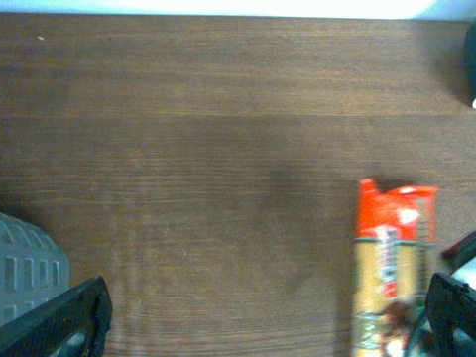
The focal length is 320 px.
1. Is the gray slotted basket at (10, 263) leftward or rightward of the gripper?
left
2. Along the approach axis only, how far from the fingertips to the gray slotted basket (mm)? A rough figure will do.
110mm
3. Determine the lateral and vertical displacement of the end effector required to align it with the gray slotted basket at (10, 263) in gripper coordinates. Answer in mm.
189mm to the left, 84mm down
